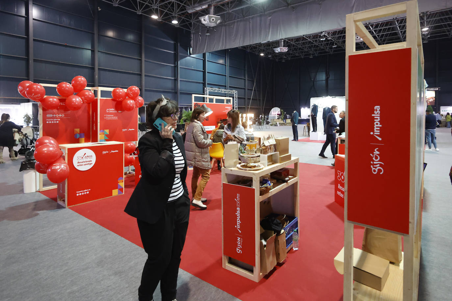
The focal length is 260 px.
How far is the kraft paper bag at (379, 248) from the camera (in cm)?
187.3
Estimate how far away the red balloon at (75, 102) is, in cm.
455.9
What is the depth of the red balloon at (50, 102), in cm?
435.2
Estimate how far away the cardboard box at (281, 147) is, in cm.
256.3
